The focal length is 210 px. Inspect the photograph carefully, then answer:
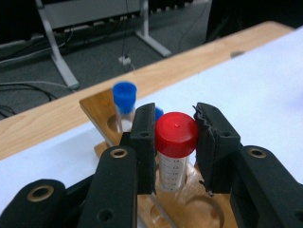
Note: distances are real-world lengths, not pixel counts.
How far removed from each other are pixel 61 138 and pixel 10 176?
0.220 ft

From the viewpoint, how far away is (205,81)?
35.3 cm

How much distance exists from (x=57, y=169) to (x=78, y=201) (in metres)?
0.191

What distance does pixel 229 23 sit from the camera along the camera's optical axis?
4.718 ft

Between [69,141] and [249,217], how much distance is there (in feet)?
0.789

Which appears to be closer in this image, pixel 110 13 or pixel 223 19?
pixel 223 19

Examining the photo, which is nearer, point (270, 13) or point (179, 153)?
point (179, 153)

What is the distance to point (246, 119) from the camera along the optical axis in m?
0.290

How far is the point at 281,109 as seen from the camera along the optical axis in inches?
11.97

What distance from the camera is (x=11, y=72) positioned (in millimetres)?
1475

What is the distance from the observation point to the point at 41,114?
32.3 centimetres

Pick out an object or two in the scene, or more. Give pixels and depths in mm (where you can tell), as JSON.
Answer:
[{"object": "wooden rack", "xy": [183, 203]}, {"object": "blue-capped tube", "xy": [124, 106], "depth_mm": 130}]

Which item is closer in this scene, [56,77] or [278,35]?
[278,35]

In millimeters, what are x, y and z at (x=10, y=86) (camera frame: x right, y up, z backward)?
(-928, 177, -1361)

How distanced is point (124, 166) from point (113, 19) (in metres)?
2.246

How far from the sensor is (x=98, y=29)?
6.476 ft

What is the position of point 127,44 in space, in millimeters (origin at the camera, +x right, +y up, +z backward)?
(-205, 586, -1760)

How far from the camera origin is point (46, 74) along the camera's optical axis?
1460 millimetres
